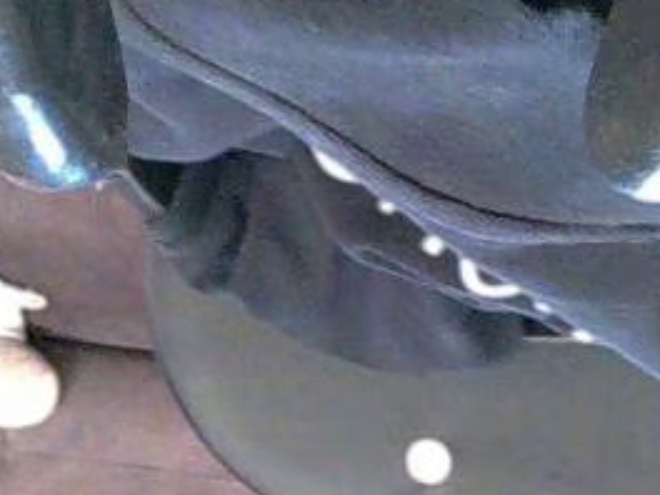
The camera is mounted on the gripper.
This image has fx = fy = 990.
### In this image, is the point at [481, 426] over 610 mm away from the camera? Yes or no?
no

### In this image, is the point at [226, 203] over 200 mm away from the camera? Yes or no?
yes

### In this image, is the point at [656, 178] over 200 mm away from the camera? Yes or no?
no

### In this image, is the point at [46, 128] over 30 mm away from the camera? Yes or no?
yes

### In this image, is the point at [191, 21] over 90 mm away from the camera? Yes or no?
yes

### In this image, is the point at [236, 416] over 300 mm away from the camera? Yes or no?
yes

